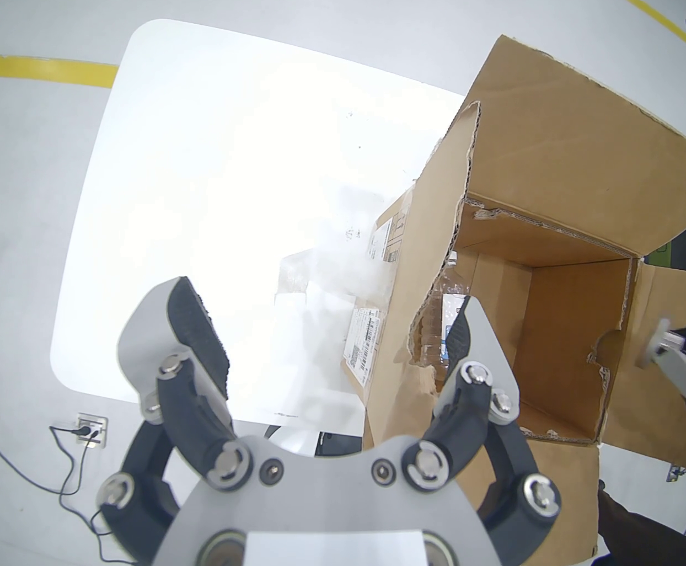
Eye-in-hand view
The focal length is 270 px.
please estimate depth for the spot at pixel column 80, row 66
Approximately 87.2 cm
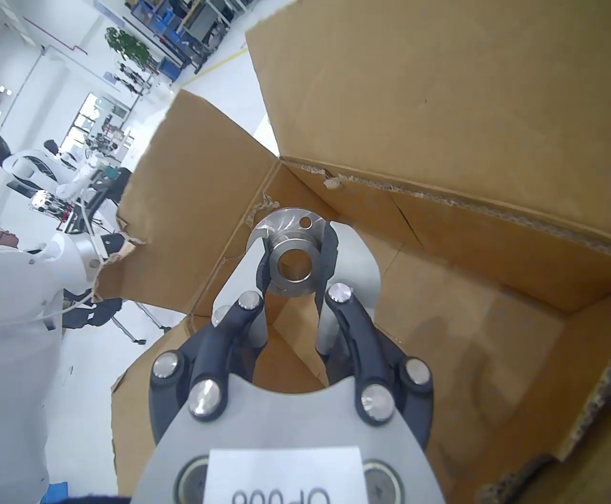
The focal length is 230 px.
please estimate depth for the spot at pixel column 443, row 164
Approximately 12.7 cm
